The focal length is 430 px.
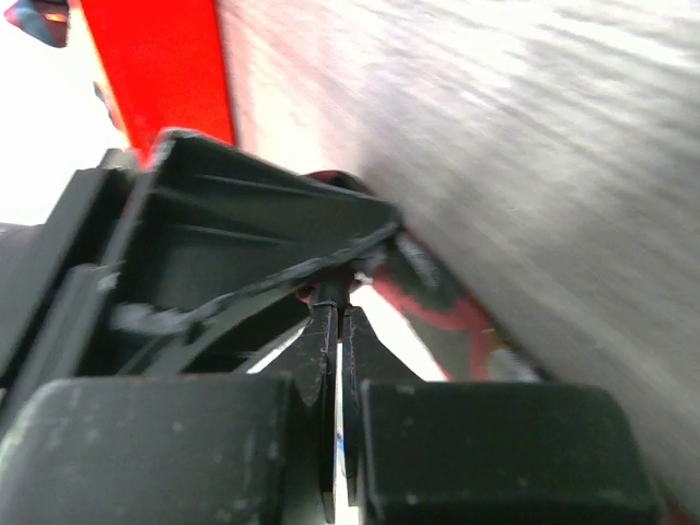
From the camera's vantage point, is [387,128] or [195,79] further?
[195,79]

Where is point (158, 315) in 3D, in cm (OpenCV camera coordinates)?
(-5.0, 1.4, 10.9)

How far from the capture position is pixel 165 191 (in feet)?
0.417

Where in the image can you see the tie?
(447, 312)

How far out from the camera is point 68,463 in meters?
0.031

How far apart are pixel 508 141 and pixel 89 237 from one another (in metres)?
0.117

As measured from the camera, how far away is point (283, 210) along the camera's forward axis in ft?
0.478

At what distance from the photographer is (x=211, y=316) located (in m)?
0.115

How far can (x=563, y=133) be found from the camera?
0.089m

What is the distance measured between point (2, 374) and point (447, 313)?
0.381 feet

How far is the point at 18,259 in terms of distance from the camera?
4.59 inches

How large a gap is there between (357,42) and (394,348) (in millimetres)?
129

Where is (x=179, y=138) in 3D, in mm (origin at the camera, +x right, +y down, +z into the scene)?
(-54, -39, 135)

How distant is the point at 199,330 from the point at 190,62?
225mm

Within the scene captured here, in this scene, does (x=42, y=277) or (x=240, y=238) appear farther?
(x=240, y=238)

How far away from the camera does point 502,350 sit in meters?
0.121

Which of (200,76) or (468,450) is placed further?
(200,76)

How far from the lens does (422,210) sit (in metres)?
0.144
